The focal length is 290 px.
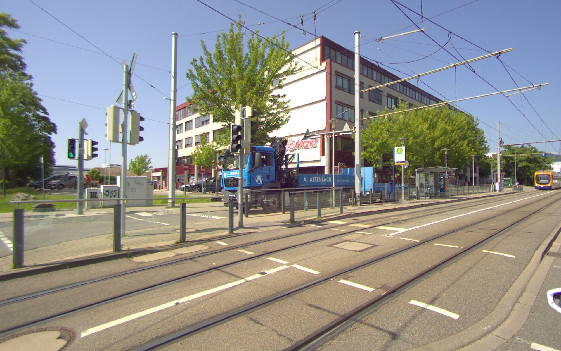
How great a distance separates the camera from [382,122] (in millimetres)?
28549

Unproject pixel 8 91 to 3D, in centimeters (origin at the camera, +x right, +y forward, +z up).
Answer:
(-1764, 1847, 532)

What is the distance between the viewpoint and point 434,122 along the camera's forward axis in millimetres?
37450

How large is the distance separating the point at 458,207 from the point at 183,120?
195ft

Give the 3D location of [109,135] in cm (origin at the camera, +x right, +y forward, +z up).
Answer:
(-430, 713, 101)

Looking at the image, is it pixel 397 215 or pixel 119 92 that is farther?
pixel 397 215

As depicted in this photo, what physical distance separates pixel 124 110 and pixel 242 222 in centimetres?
460

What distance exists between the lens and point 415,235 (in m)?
7.60

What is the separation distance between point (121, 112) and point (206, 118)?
5278 cm

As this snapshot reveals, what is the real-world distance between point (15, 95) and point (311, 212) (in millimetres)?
21105

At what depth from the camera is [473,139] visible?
44846mm

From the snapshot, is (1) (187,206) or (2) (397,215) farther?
(1) (187,206)

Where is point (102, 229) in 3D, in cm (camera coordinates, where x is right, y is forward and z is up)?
(-511, 817, -141)

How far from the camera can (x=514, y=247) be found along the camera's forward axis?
6.28 metres

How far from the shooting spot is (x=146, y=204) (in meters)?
15.6

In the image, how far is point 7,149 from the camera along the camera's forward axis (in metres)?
19.0

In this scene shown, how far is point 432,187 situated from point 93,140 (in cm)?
2514

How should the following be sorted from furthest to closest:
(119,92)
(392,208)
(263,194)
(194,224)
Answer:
(392,208), (263,194), (194,224), (119,92)

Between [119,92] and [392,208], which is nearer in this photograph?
[119,92]

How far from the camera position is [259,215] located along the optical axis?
10634mm

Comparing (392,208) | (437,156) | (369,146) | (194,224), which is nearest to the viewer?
(194,224)

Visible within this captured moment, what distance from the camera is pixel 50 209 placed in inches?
505

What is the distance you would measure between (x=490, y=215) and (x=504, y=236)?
5.12 meters
